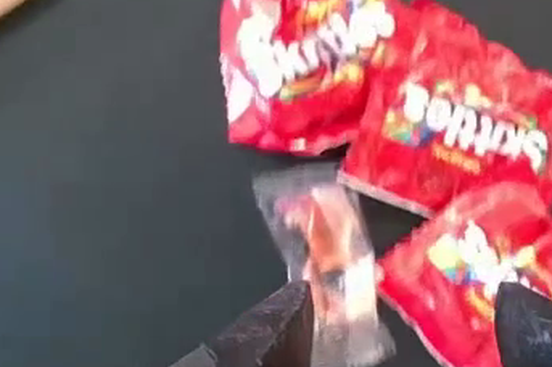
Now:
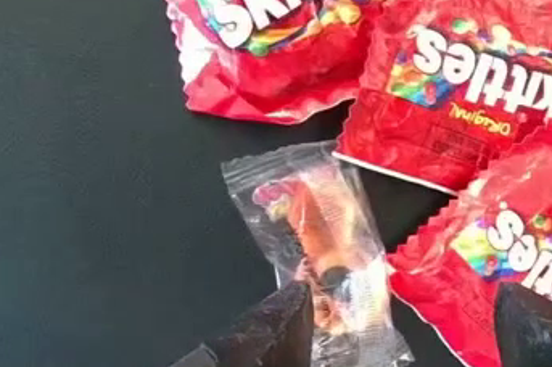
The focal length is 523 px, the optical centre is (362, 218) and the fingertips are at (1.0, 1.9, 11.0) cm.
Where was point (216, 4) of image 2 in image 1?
[257, 62]
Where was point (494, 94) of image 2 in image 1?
[467, 139]
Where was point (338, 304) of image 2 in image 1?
[335, 298]
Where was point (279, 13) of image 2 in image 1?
[303, 72]
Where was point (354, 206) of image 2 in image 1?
[352, 220]
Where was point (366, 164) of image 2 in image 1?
[363, 189]
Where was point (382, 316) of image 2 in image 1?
[370, 311]
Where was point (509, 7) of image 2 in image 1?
[480, 73]
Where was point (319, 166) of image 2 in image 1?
[327, 187]
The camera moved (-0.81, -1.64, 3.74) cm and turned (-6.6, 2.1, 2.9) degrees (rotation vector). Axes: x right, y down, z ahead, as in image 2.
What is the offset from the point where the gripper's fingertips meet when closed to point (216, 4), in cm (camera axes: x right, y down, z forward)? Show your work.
Same point in image 1: (257, 62)
Lens distortion: small
With the camera's turn undone = (257, 62) rotated by (6.6, -2.1, -2.9) degrees = (222, -1)
Parallax in x = 222 - 216 = 6 px, too small to triangulate
Depth ≈ 12.8 cm
Right of the camera = (x - centre x) × depth / focal length = (216 - 362) × 12.8 / 523 = -3.6 cm
Down from the camera = (y - centre y) × depth / focal length = (4 - 218) × 12.8 / 523 = -5.2 cm
Offset = (right, down, depth) - fingertips = (-3.6, -5.2, 12.8) - (1.0, 1.9, 11.0) = (-4.6, -7.1, 1.8) cm
Is that point where the fingertips would close? no
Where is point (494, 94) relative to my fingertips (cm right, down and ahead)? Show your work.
Same point in image 1: (467, 139)
Lens distortion: small
With the camera's turn undone = (467, 139) rotated by (6.6, -2.1, -2.9) degrees = (444, 72)
Parallax in x = 444 - 494 = -50 px
Pixels from centre = 444 - 362 = 82 px
Depth = (focal length × move right - pixels from centre × move ahead) / parallax = (523 × (-0.81) - 82 × 3.74) / (-50) = (-423.63 - 306.68) / (-50) = -730.31 / (-50) = 14.6 cm
Right of the camera = (x - centre x) × depth / focal length = (494 - 362) × 14.6 / 523 = 3.7 cm
Down from the camera = (y - centre y) × depth / focal length = (94 - 218) × 14.6 / 523 = -3.5 cm
Offset = (right, down, depth) - fingertips = (3.7, -3.5, 14.6) - (1.0, 1.9, 11.0) = (2.7, -5.4, 3.6) cm
Is that point where the fingertips would close? no
